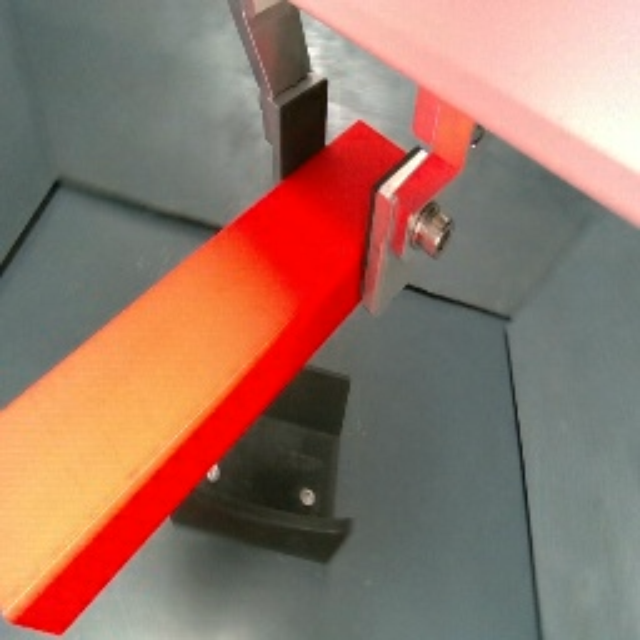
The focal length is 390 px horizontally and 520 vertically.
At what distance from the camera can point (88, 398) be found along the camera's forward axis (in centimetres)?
10.9

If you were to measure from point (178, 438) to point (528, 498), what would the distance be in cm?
33.7

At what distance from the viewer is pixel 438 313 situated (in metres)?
0.426

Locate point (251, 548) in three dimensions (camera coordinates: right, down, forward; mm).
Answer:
(-46, 127, 292)

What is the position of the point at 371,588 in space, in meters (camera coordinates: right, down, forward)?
(0.044, 0.151, 0.294)

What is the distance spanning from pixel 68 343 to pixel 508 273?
0.442 m

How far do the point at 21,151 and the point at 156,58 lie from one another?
14.8cm

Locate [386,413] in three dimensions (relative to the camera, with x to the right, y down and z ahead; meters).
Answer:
(0.068, 0.063, 0.361)

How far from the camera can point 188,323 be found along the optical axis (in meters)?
0.122

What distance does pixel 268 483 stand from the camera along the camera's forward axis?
309 millimetres

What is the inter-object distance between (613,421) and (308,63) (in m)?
0.342

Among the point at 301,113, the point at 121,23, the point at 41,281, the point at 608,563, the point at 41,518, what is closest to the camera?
the point at 41,518

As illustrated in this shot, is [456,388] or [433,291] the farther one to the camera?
[433,291]

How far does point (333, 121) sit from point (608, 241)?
301 mm

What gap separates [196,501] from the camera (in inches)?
9.78

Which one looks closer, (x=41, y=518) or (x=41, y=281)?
(x=41, y=518)

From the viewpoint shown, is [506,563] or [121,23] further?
[121,23]

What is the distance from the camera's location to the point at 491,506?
0.338m

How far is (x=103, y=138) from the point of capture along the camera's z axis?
0.403 m

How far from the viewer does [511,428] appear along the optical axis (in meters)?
0.377

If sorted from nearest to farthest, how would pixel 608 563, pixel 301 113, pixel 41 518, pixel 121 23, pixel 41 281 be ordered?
pixel 41 518 → pixel 301 113 → pixel 608 563 → pixel 41 281 → pixel 121 23

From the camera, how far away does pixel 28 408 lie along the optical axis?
10.7cm

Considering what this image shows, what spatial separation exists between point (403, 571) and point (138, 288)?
301 mm
